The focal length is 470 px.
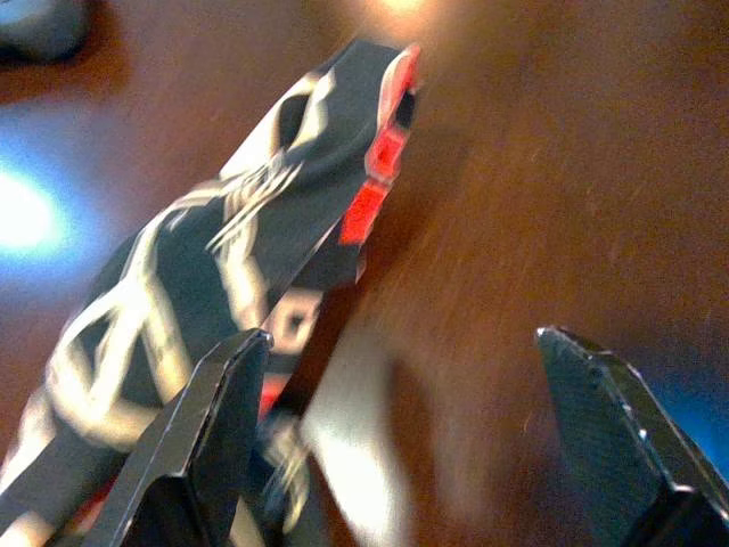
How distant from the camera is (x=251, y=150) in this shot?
0.175 meters

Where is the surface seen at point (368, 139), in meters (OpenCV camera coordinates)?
(0.000, -0.045, 0.159)

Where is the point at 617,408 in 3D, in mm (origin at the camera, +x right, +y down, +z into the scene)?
(42, 23, 77)

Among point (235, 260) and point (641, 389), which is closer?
point (641, 389)

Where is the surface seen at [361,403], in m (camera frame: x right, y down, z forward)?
(-0.003, 0.047, 0.164)

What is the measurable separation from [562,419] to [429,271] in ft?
0.296

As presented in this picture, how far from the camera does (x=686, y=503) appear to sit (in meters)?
0.064

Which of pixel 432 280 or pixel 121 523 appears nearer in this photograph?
pixel 121 523

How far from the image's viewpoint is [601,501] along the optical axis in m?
0.083

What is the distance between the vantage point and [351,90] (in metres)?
0.167

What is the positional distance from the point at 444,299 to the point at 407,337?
2.1 cm

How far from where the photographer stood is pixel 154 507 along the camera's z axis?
0.211 feet

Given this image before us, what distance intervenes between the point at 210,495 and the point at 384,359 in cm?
10.2

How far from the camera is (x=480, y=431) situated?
155 millimetres

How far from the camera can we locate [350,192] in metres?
0.159

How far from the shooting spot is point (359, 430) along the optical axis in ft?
0.529

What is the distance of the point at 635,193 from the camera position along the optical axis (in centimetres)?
18.8

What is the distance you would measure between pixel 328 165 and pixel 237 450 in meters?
0.099

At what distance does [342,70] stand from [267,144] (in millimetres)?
39

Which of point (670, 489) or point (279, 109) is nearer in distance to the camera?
point (670, 489)

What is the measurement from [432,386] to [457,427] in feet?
0.053
